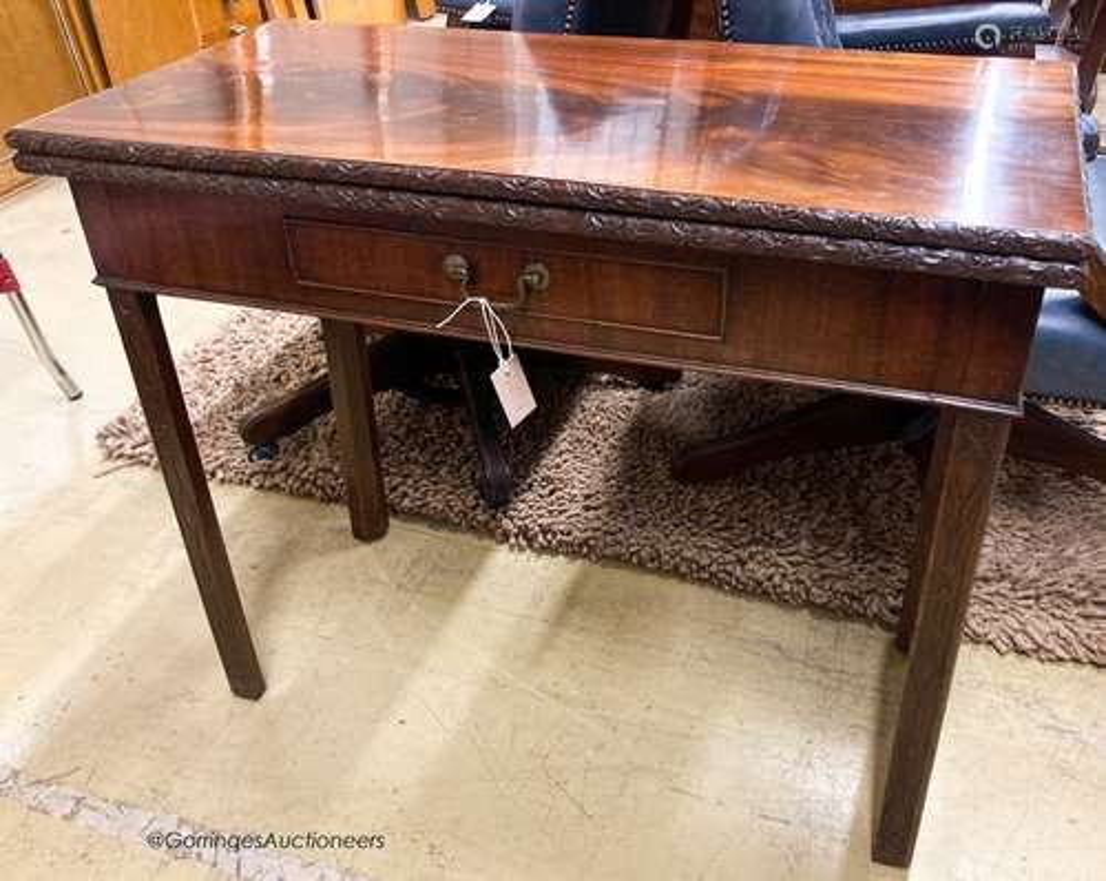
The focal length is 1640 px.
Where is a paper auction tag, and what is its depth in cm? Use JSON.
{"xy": [514, 390], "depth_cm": 142.4}
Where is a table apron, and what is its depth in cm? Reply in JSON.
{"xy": [578, 295], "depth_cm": 132.2}
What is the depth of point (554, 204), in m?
1.26
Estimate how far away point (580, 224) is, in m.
1.26
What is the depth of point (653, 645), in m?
1.81
